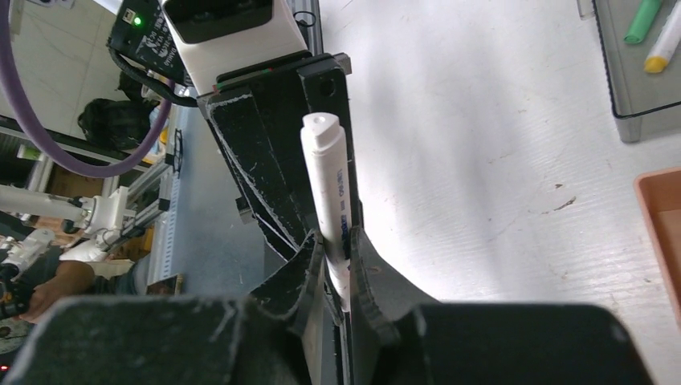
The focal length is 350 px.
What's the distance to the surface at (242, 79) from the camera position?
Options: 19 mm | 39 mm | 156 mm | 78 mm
156 mm
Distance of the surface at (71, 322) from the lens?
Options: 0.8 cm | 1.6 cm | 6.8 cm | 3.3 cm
3.3 cm
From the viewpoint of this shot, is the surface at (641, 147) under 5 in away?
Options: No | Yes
No
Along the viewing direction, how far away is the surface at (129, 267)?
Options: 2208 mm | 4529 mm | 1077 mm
1077 mm
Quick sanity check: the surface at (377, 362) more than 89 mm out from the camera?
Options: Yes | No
No
